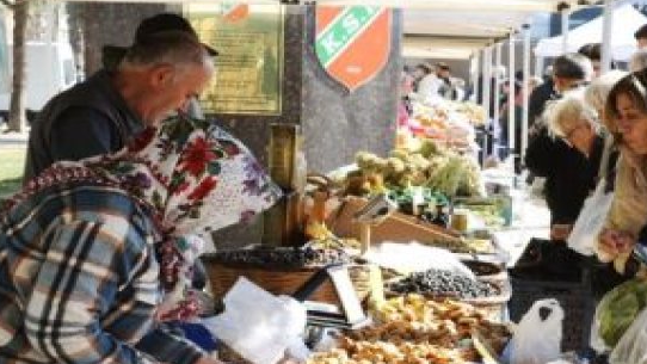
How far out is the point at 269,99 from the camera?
1258 centimetres

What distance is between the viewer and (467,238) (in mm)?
9173

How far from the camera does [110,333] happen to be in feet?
10.4

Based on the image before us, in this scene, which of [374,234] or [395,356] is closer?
[395,356]

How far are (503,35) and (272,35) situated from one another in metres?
7.55

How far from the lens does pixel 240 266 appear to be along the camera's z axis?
624 centimetres

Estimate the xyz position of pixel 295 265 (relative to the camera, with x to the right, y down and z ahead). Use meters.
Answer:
(-0.12, 0.36, 6.11)

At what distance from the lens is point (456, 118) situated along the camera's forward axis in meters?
19.6

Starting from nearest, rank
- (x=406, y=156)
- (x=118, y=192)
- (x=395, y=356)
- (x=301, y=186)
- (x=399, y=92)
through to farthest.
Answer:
(x=118, y=192)
(x=395, y=356)
(x=301, y=186)
(x=406, y=156)
(x=399, y=92)

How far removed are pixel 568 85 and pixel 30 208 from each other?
6665 mm

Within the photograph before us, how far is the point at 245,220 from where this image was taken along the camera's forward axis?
3.63m

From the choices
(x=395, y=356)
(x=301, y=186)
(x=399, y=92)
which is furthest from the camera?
(x=399, y=92)

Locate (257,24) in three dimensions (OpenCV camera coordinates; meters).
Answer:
(-0.57, -1.37, 12.44)

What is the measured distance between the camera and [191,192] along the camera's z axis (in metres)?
3.16

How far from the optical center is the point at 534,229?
15.7m

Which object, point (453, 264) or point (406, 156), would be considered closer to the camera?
point (453, 264)

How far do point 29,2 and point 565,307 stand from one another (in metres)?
22.0

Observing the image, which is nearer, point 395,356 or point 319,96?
point 395,356

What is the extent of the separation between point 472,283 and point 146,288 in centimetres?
362

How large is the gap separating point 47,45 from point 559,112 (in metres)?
30.9

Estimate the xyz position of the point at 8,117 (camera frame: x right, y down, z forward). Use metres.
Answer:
(-7.52, -1.52, 34.97)

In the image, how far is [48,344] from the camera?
9.92ft

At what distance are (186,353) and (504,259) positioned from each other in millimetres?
5495
